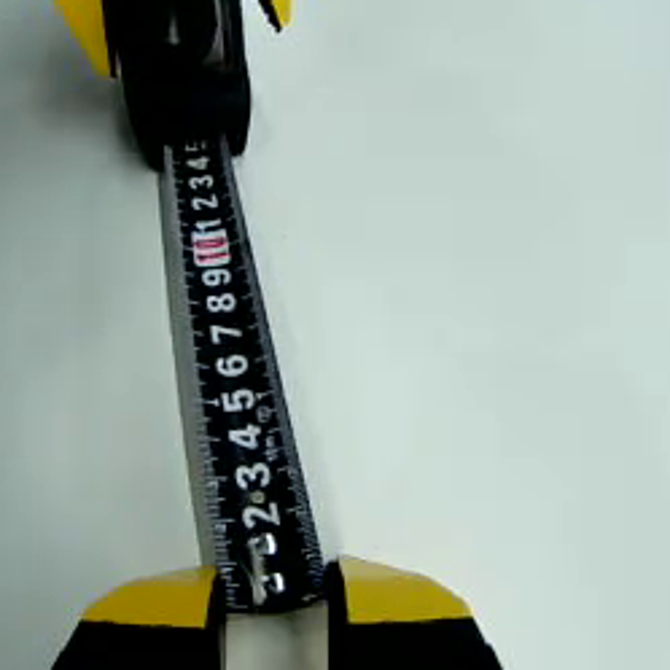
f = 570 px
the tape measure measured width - 2.5 cm
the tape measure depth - 12.7 cm
